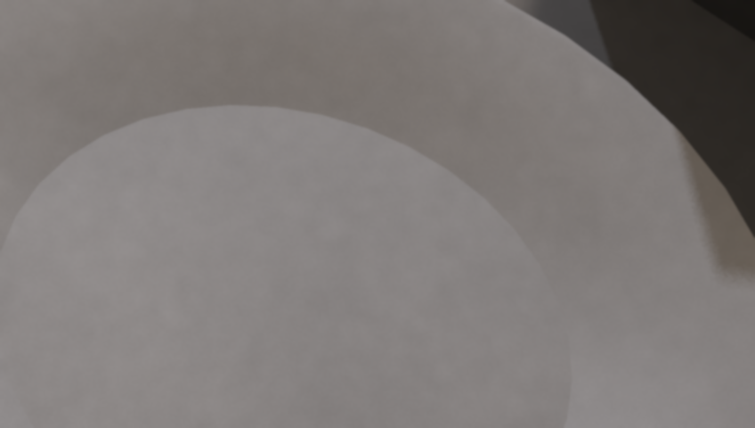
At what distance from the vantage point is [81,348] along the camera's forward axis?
461 millimetres

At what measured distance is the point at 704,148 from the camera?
0.567 meters

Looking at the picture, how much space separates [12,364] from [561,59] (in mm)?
184

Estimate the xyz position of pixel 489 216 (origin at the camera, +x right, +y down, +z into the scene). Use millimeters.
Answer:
(30, 1, 522)

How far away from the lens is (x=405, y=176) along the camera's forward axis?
0.524m

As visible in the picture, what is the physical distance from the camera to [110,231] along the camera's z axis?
1.599ft

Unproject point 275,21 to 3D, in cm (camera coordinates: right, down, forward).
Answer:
(-2.8, -5.3, 54.1)

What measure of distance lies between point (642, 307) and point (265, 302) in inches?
3.89

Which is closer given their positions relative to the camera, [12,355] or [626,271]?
[12,355]

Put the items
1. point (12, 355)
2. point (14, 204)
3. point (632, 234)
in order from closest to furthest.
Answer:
point (12, 355)
point (14, 204)
point (632, 234)

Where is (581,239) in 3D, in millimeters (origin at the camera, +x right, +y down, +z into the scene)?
(55, 7, 518)

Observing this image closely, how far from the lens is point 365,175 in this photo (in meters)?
0.521

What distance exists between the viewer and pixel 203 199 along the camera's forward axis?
0.502 metres

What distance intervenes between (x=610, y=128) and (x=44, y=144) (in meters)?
0.155

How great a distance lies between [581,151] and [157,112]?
0.382 ft

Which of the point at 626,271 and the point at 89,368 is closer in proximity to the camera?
the point at 89,368

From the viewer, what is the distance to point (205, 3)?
537 mm

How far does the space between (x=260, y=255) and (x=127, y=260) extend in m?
0.034

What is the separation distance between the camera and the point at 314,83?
1.759 feet

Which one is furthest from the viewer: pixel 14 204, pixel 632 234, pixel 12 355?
pixel 632 234

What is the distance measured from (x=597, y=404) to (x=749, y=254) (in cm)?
6.3

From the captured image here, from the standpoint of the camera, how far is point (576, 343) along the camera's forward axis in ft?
1.635
